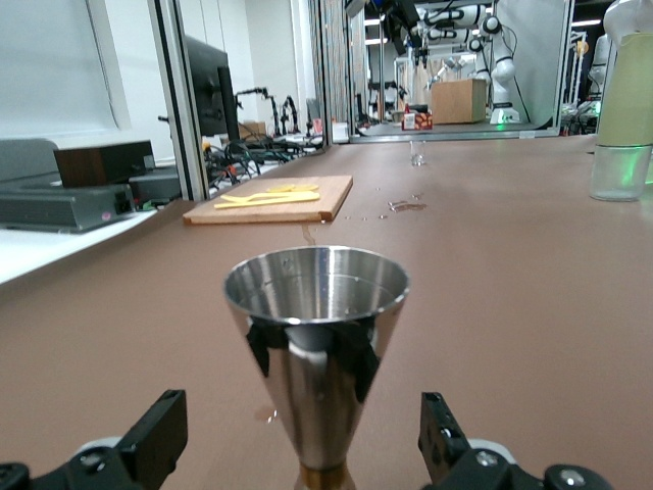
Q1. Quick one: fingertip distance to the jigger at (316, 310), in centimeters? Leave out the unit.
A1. 4

